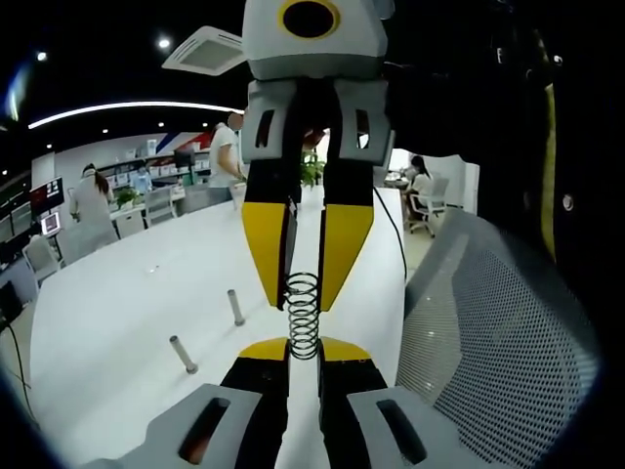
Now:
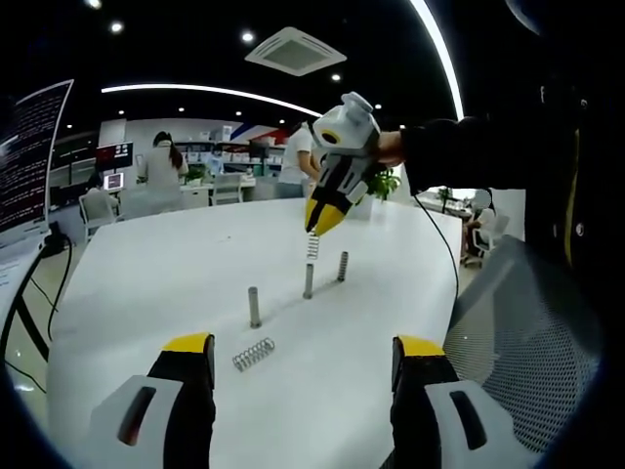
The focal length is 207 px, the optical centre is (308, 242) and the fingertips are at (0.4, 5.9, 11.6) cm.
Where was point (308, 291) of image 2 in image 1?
[238, 318]
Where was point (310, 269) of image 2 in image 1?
[233, 295]
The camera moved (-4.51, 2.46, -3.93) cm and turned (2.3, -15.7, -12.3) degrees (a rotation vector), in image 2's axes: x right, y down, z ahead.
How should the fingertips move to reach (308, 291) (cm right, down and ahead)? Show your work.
Same point in image 1: (238, 318)
Lens distortion: too large to triangulate
Depth ≈ 33.0 cm
Right of the camera ≈ -0.1 cm
Down from the camera ≈ 8.1 cm
Offset = (right, down, depth) - fingertips = (-0.1, 8.1, 33.0) - (0.4, 5.9, 11.6) = (-0.5, 2.2, 21.4) cm
Between the fingers? no
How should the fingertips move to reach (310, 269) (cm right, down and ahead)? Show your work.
Same point in image 1: (233, 295)
Lens distortion: too large to triangulate
Depth ≈ 31.6 cm
Right of the camera = (x - centre x) · depth / focal length = (310 - 308) · 31.6 / 207 = 0.3 cm
Down from the camera = (y - centre y) · depth / focal length = (269 - 242) · 31.6 / 207 = 4.1 cm
Offset = (right, down, depth) - fingertips = (0.3, 4.1, 31.6) - (0.4, 5.9, 11.6) = (-0.1, -1.8, 20.0) cm
Between the fingers? no
